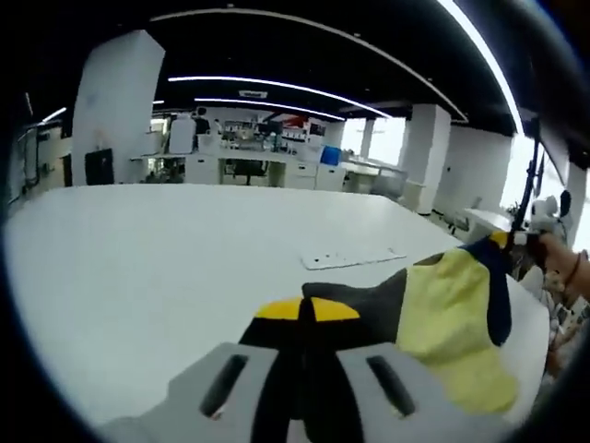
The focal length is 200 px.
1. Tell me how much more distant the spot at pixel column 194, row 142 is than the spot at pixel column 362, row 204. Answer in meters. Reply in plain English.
Looks like 0.99 metres.
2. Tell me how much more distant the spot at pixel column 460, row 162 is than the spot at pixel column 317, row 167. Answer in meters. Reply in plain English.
Looks like 1.29 metres.
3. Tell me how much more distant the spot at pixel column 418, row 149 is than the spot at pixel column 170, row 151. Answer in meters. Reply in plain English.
Looks like 2.09 metres.
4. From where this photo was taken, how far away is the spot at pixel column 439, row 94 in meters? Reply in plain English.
It's roughly 2.57 metres from the lens.
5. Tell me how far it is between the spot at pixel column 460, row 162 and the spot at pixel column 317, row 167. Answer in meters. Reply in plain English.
The distance is about 4.15 metres.
